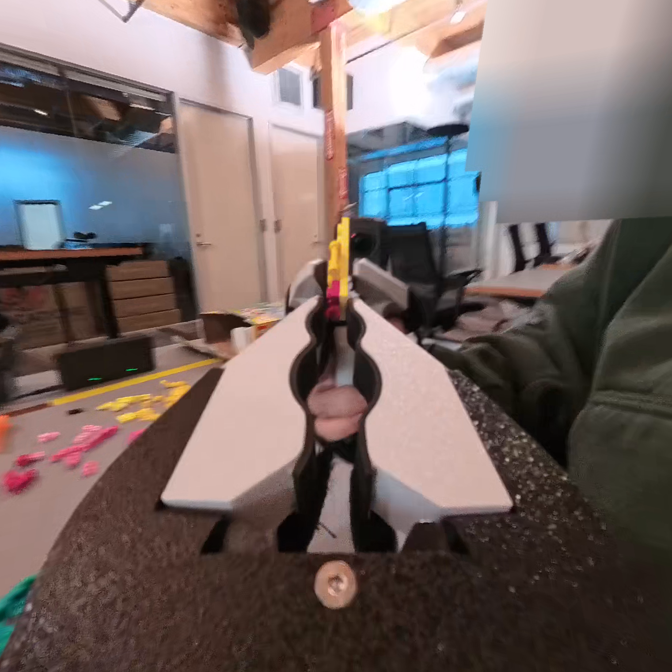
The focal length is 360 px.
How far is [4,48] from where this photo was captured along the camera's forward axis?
2747 millimetres

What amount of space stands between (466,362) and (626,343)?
0.15 m

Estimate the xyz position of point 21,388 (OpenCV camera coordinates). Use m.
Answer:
(-0.464, 0.078, 0.518)

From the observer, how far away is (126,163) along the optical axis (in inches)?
138.25

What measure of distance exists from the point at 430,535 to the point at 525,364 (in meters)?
0.34

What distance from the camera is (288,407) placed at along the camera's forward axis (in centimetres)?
8.3

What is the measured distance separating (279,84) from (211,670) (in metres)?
5.57

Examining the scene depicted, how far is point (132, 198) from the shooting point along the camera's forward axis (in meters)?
3.60

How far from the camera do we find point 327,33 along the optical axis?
3422 mm

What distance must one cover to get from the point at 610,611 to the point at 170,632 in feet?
0.20

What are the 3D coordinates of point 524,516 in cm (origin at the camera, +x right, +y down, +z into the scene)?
(3.3, 3.2, 6.2)

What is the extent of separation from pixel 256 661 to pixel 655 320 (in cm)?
24.7

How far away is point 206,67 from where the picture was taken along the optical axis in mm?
3849

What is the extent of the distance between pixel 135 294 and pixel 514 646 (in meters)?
4.32

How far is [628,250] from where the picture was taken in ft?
0.81

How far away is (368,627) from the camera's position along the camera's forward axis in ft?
0.15

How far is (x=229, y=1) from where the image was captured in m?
3.81

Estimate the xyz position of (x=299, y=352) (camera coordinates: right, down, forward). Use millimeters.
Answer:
(-11, 5, 102)
